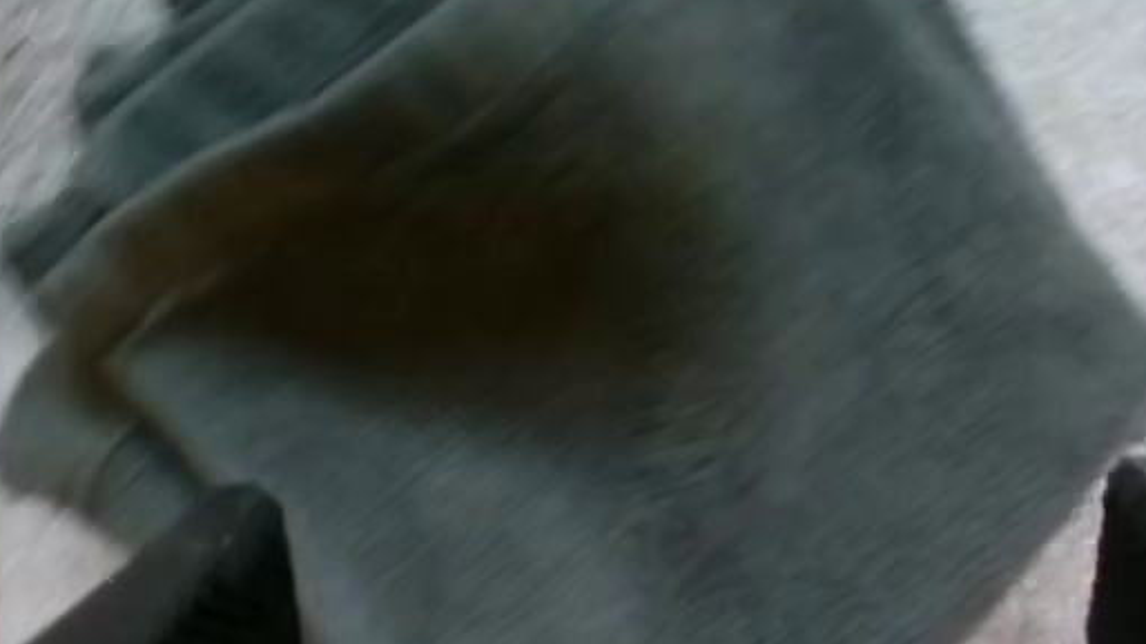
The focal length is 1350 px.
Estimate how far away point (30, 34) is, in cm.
26.9
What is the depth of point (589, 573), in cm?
22.8
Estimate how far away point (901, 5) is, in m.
0.23
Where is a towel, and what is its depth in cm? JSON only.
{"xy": [560, 208], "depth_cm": 21.5}
